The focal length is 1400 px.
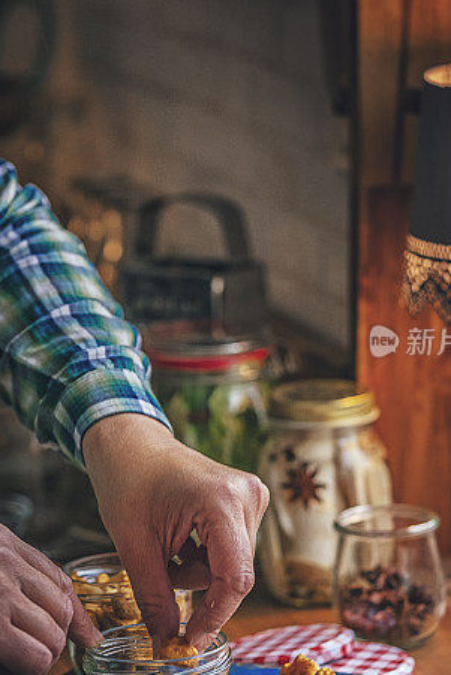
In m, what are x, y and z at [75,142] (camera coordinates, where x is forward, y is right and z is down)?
(2.51, -0.27, -0.35)

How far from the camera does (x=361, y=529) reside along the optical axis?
1.40m

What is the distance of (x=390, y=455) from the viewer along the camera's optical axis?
164 cm

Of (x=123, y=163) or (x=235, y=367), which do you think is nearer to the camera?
(x=235, y=367)

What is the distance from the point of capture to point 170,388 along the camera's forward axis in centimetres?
156

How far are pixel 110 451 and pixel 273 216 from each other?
93cm

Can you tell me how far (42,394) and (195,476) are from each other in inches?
8.2

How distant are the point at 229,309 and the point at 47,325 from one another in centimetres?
54

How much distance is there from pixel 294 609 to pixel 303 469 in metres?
0.15

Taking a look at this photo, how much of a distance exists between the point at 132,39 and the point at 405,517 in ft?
4.00

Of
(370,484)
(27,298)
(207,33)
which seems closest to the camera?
(27,298)

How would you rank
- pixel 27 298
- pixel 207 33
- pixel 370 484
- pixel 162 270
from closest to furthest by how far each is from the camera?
pixel 27 298 → pixel 370 484 → pixel 162 270 → pixel 207 33

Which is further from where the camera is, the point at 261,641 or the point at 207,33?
the point at 207,33

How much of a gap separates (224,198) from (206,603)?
3.66ft

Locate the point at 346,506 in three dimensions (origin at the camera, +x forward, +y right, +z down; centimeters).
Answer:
(150, 13, 18)

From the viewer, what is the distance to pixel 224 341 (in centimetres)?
156

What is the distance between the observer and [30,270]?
1.28 metres

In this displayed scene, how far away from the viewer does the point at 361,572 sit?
1372mm

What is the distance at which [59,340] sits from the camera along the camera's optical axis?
125 centimetres

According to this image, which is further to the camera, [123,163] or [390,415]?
[123,163]

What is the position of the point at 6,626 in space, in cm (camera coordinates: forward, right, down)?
(99, -15, 20)

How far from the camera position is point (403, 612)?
4.42 ft

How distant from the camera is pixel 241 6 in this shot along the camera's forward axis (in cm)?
212
